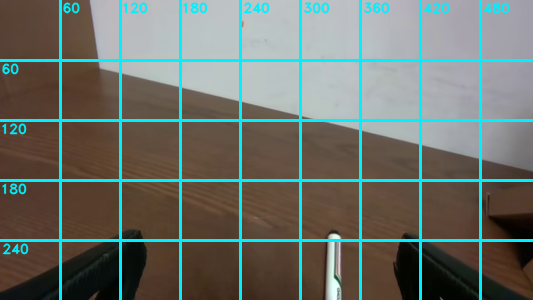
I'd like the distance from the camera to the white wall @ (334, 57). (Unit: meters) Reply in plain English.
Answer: The distance from the camera to the white wall @ (334, 57) is 0.548 metres.
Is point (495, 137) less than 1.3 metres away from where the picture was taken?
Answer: yes
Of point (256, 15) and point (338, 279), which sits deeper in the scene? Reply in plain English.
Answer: In terms of distance to the camera, between point (256, 15) and point (338, 279) the larger belongs to point (256, 15).
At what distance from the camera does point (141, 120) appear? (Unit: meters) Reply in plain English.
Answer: The image puts point (141, 120) at a depth of 0.488 metres.
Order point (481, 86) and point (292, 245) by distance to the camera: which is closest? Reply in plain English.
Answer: Between point (481, 86) and point (292, 245), the lens is nearest to point (292, 245).
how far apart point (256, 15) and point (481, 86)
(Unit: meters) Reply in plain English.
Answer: The real-world distance between point (256, 15) and point (481, 86) is approximately 0.459 metres.
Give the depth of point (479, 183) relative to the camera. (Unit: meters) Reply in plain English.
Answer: Seen from the camera, point (479, 183) lies at a depth of 0.499 metres.
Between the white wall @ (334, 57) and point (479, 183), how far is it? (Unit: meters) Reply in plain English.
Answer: The actual distance between point (479, 183) and the white wall @ (334, 57) is close to 0.363 metres.
